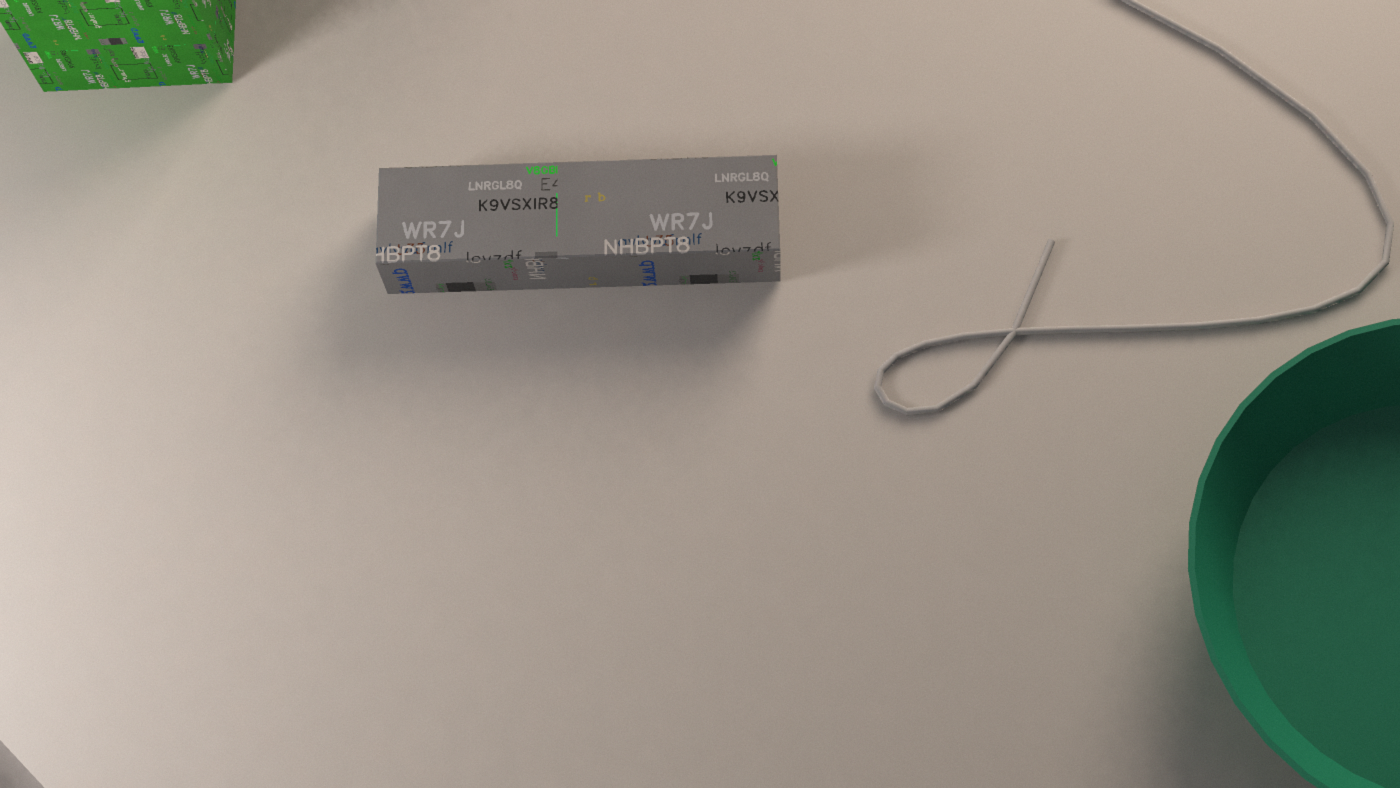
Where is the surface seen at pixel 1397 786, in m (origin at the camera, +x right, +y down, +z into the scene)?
(0.305, 0.171, 0.988)

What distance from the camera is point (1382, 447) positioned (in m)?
1.045

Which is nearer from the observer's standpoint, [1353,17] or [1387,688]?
[1387,688]

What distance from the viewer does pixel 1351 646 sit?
3.320 feet

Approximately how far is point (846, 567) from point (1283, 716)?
0.204 metres

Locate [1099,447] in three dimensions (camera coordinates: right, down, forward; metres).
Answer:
(0.186, 0.025, 1.054)

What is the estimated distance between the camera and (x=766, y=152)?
3.663 ft

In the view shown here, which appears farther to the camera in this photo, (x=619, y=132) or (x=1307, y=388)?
(x=619, y=132)

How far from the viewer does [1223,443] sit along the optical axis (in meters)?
1.007

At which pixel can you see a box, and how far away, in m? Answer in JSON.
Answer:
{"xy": [578, 224], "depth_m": 1.065}

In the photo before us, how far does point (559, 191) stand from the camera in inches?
42.18

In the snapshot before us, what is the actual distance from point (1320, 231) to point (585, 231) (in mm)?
354

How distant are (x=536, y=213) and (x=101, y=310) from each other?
22.0 centimetres

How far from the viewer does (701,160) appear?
107.5 cm

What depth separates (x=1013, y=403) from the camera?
3.490 feet

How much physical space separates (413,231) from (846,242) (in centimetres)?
20.8

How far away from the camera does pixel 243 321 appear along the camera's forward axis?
109.3 cm
